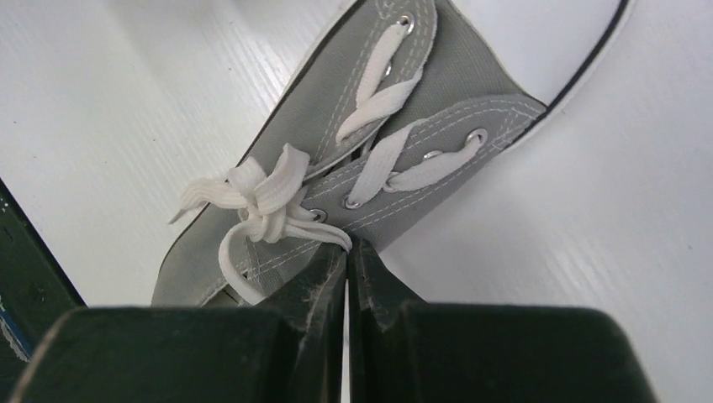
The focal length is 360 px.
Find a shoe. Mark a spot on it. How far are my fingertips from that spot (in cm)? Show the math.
Where the fingertips would meet: pixel (347, 244), depth: about 14.9 cm
Shoe: pixel (419, 92), depth: about 13.1 cm
Forward = object depth - fingertip depth = 13.1 - 14.9 = -1.8 cm
Right of the fingertips: about 2.6 cm
Down from the fingertips: about -5.7 cm
Distance = sqrt(forward^2 + right^2 + down^2) = sqrt((-1.8)^2 + 2.6^2 + (-5.7)^2) = 6.5 cm
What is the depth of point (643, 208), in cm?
16.1
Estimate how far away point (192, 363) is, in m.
0.030
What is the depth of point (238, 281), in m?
0.141
